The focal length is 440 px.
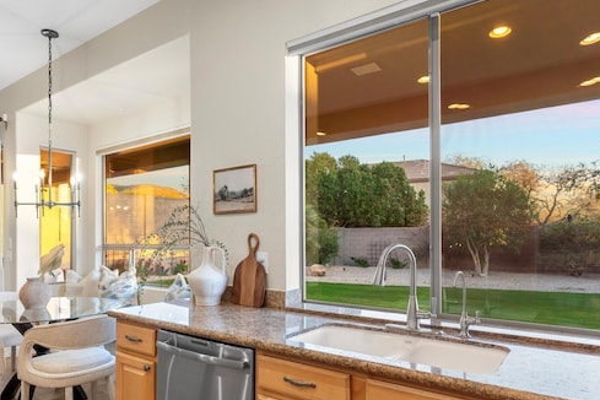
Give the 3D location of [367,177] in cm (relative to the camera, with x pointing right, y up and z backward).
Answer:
(37, 12, -248)

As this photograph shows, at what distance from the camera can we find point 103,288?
414 cm

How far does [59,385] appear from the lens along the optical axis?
2640 mm

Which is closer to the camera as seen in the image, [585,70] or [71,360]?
[585,70]

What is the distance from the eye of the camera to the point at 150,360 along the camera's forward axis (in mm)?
2109

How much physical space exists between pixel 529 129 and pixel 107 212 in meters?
4.63

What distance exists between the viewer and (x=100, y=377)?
109 inches

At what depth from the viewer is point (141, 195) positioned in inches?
189

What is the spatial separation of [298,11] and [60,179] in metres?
4.06

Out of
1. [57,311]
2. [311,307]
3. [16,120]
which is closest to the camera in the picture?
[311,307]

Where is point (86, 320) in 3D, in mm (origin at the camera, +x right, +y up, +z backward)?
(-1375, -778, -2695)

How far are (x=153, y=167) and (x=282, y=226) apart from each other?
9.11ft

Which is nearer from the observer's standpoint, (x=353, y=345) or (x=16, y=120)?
(x=353, y=345)

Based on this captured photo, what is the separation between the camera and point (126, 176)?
5.00 metres

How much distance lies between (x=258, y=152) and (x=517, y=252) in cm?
143

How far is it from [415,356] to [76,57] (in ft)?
11.9

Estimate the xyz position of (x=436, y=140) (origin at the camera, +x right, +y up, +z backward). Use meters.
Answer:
(0.65, 0.28, -2.19)

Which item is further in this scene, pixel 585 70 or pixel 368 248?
pixel 368 248

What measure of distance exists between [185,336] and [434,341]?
42.6 inches

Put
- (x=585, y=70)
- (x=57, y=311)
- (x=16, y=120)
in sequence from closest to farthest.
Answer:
(x=585, y=70)
(x=57, y=311)
(x=16, y=120)

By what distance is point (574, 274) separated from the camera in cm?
188

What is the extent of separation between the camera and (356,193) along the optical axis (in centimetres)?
252

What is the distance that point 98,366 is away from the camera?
9.21ft
